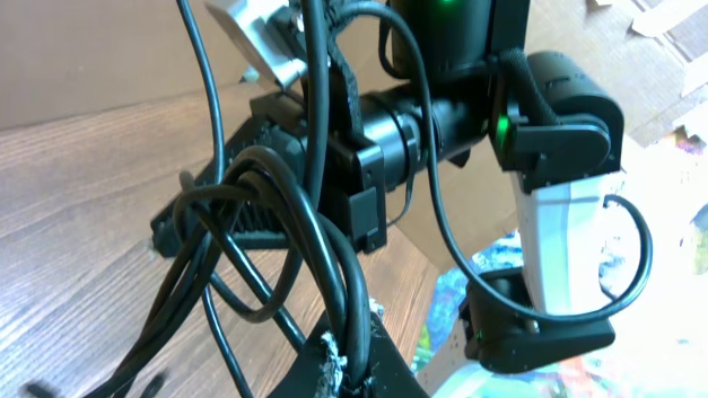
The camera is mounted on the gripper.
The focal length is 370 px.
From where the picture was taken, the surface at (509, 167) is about 9 in away.
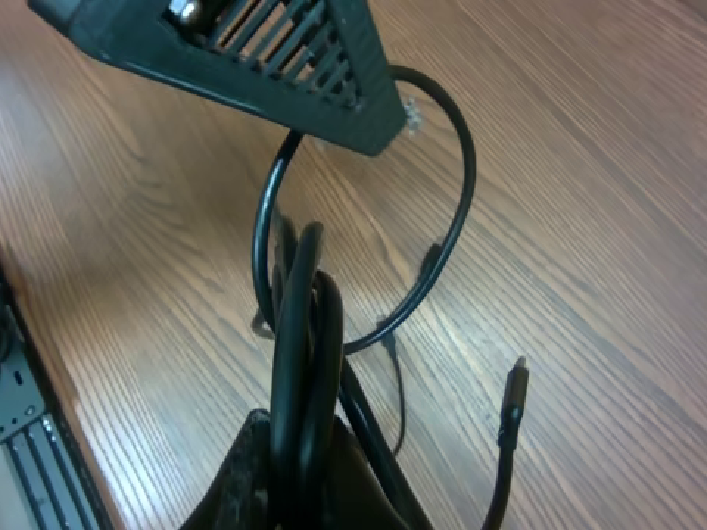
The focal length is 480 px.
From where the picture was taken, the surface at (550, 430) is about 16 in away.
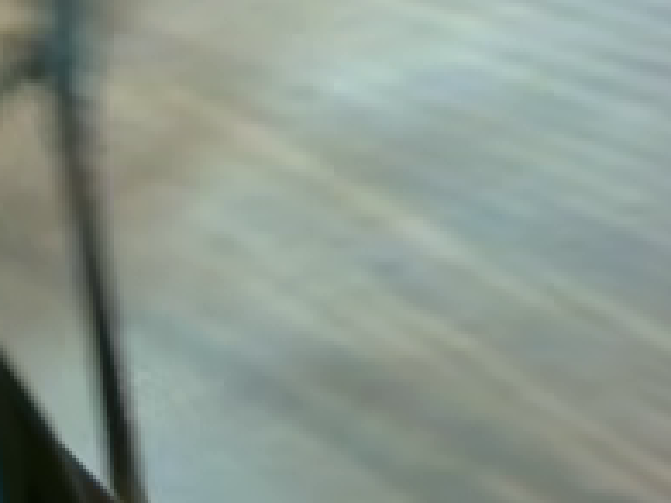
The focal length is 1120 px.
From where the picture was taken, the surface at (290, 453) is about 15 in away.
